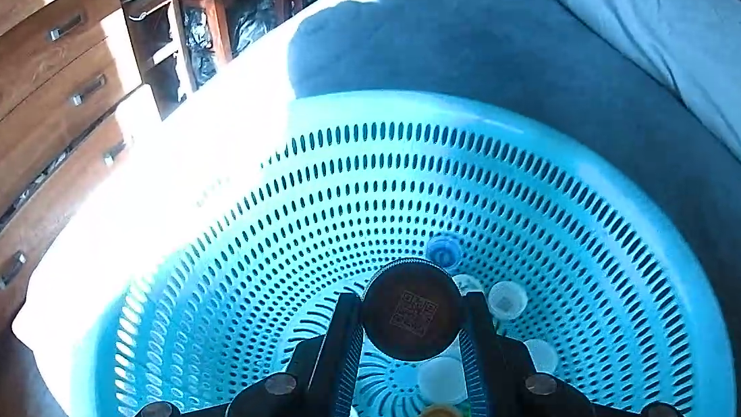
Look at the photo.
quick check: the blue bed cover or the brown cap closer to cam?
brown cap
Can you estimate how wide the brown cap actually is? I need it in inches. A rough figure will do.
1
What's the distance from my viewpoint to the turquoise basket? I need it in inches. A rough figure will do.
9
